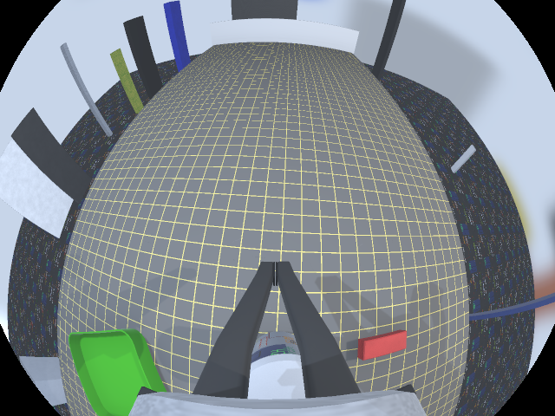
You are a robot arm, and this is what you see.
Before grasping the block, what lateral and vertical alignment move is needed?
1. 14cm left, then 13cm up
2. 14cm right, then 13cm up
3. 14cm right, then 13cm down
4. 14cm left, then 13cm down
3.
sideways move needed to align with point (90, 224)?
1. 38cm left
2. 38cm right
1.
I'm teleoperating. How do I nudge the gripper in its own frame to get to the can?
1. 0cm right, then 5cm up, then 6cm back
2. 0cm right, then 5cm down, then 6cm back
2.
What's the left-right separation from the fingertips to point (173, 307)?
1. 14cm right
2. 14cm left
2.
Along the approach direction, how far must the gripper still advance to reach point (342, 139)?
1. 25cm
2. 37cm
1.
